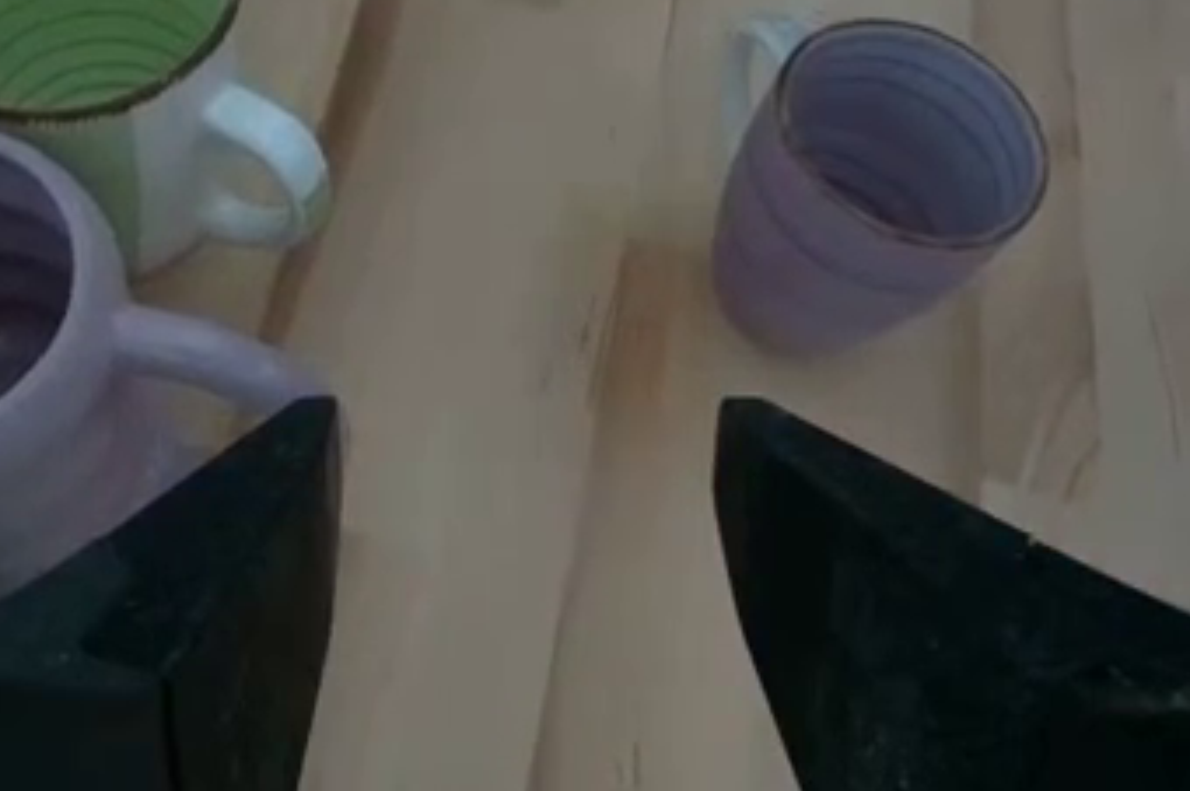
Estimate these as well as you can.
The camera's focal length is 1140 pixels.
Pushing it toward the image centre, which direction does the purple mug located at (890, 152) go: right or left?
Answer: left
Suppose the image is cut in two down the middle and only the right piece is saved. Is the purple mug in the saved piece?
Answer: yes
